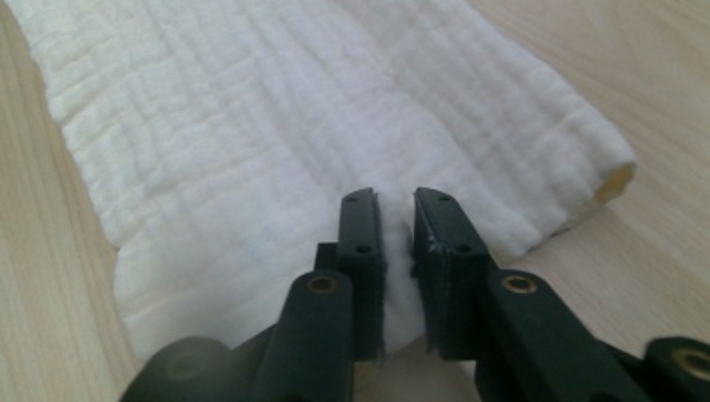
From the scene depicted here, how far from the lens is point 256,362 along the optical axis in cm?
6.1

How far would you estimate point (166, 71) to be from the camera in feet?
0.445

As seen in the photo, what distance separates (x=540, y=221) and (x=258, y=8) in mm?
125

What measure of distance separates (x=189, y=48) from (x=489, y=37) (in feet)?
0.335

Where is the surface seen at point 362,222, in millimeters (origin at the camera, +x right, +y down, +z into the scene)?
(2, 5, 85)

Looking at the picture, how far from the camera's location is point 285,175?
0.107 meters

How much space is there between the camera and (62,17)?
0.158 m

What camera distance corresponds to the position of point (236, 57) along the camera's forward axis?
0.444 feet

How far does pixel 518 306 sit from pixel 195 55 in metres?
0.131

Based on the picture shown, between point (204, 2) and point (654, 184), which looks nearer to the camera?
point (654, 184)

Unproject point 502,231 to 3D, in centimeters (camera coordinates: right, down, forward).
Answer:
(3.5, 0.7, 9.2)

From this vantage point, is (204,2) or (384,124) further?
(204,2)

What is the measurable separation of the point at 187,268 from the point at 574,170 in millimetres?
95

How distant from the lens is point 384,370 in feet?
0.298

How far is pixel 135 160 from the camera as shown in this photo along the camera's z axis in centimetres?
11.4

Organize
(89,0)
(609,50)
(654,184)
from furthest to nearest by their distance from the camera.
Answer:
(89,0) → (609,50) → (654,184)

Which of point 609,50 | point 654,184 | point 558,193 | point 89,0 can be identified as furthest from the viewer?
point 89,0

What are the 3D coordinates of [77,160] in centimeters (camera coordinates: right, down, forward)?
(-8.6, -1.2, 12.2)

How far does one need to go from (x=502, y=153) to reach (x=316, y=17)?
8.7 centimetres

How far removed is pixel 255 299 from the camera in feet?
0.303

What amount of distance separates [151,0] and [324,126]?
0.102 m

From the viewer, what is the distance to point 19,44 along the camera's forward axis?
169mm

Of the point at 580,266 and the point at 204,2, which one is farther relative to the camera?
the point at 204,2
